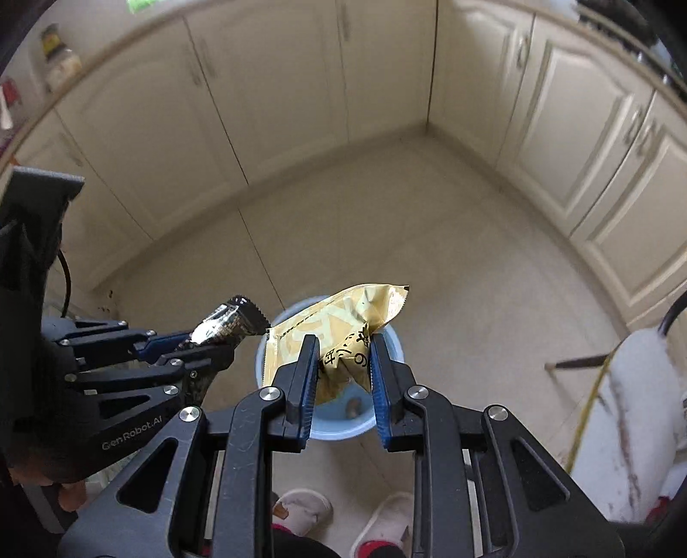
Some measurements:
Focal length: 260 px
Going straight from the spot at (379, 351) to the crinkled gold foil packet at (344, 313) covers 32 millimeters.
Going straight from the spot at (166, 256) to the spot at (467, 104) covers 1364 millimeters.
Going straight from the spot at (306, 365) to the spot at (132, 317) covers 1082 millimeters.
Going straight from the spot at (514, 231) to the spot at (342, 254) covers 662 millimeters.
